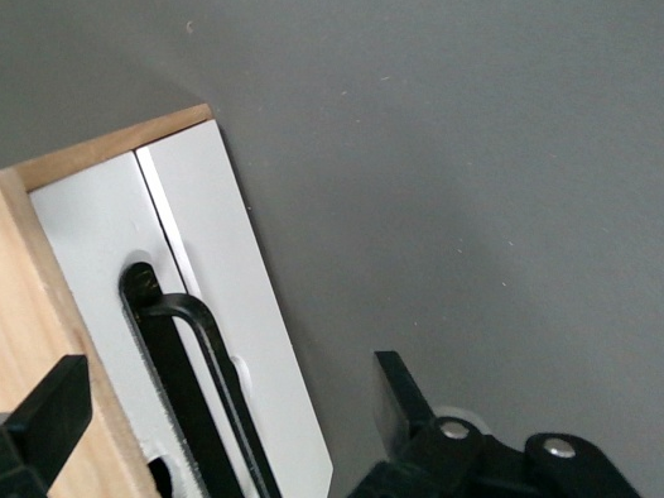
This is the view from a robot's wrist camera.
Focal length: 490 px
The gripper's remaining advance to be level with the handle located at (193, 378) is 101 mm.
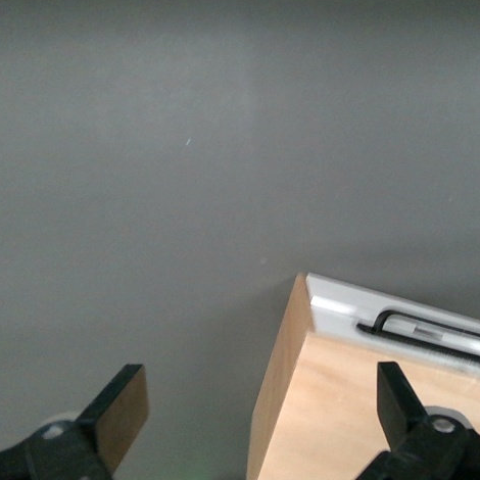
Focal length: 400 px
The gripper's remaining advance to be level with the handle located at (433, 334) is 305 mm.
